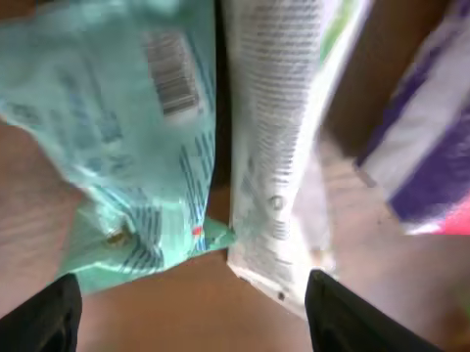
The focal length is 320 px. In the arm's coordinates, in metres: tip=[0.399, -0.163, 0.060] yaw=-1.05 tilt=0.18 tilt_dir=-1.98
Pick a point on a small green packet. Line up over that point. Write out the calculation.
Small green packet: at (91, 71)
Where the gripper would land: (186, 227)
Error right in the picture ≈ -0.026 m
Error up in the picture ≈ 0.055 m
Picture right, in the arm's axes = (cos(yaw), sin(yaw)) = (cos(-1.05), sin(-1.05)) = (0.498, -0.867)
Picture up, in the arm's axes = (-sin(yaw), cos(yaw)) = (0.867, 0.498)
Move = error right × picture right + error up × picture up = -0.026 × (0.498, -0.867) + 0.055 × (0.867, 0.498) = (0.035, 0.050) m
New position = tip + move = (0.399, -0.163) + (0.035, 0.050) = (0.434, -0.113) m
Distance to move = √(0.035² + 0.050²) = 0.061 m
Lined up before moving (within 0.02 m)? 0.061 ≥ 0.02, so no
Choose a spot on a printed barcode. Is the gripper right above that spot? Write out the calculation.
Printed barcode: at (167, 53)
Where the gripper would land: (186, 227)
Error right in the picture ≈ -0.004 m
Error up in the picture ≈ 0.059 m
Picture right, in the arm's axes = (cos(yaw), sin(yaw)) = (cos(-1.05), sin(-1.05)) = (0.498, -0.867)
Picture up, in the arm's axes = (-sin(yaw), cos(yaw)) = (0.867, 0.498)
Move = error right × picture right + error up × picture up = -0.004 × (0.498, -0.867) + 0.059 × (0.867, 0.498) = (0.049, 0.033) m
New position = tip + move = (0.399, -0.163) + (0.049, 0.033) = (0.448, -0.130) m
Distance to move = √(0.049² + 0.033²) = 0.059 m
Lined up (within 0.02 m)? 0.059 ≥ 0.02, so no
